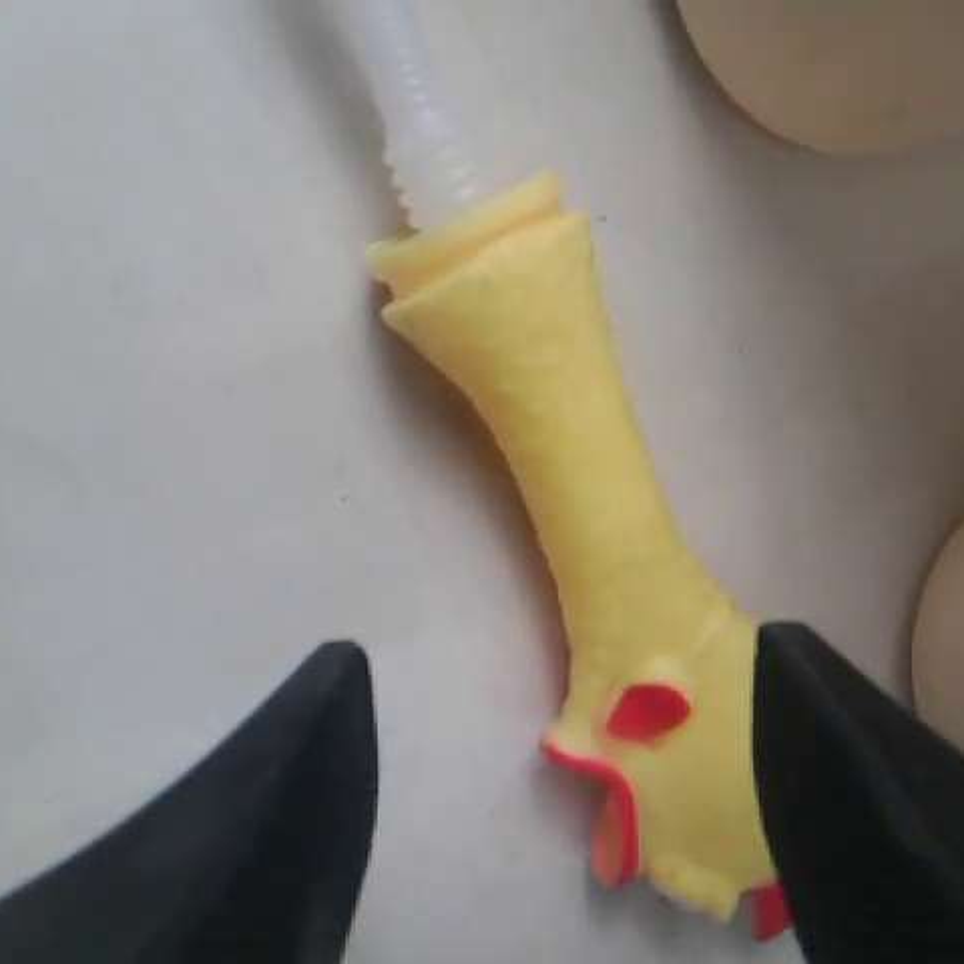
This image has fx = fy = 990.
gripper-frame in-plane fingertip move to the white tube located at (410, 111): left by 0.02 m / up by 0.07 m
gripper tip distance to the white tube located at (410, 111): 0.10 m
